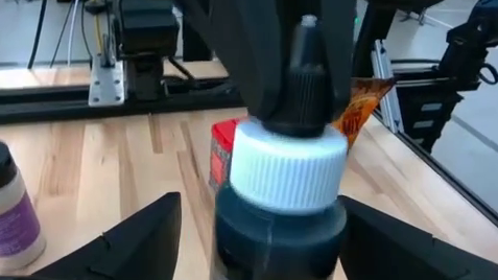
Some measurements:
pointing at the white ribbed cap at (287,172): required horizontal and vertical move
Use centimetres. Right 0.4 centimetres and up 2.4 centimetres.
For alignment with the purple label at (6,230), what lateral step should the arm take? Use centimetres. Left 18.6 centimetres.
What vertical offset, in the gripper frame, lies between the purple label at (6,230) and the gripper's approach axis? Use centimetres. Down 9.8 centimetres.
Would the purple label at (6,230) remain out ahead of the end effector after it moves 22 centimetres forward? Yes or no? No.
